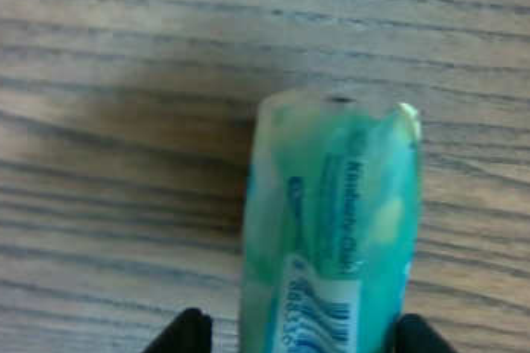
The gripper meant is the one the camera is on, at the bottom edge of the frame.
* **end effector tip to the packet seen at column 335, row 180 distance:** 3.4 centimetres
